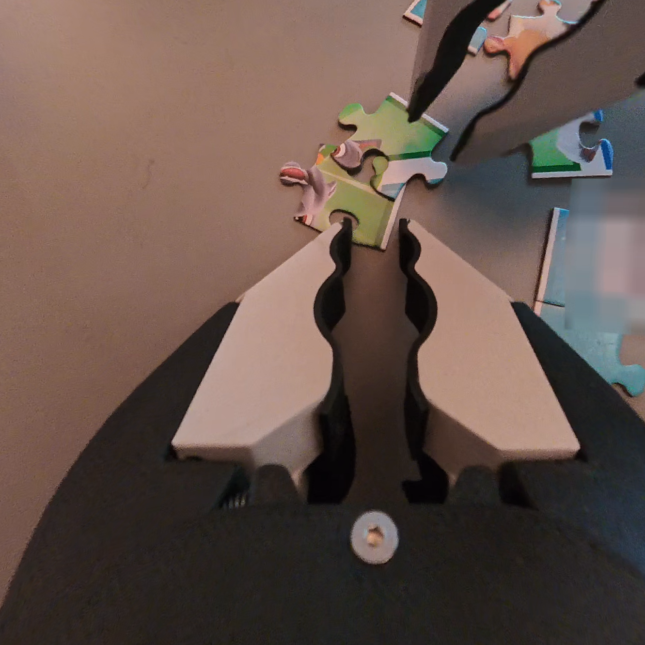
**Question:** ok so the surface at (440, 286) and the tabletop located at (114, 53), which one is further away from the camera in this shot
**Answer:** The tabletop located at (114, 53) is deeper.

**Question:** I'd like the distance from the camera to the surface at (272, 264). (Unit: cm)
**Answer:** Roughly 15.5 cm.

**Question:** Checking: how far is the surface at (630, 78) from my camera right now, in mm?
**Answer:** It's 73 mm away.

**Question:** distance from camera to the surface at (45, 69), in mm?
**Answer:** Its depth is about 174 mm.

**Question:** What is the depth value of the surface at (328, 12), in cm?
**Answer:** Around 15.7 cm.

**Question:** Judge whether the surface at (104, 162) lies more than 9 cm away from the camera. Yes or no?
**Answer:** yes

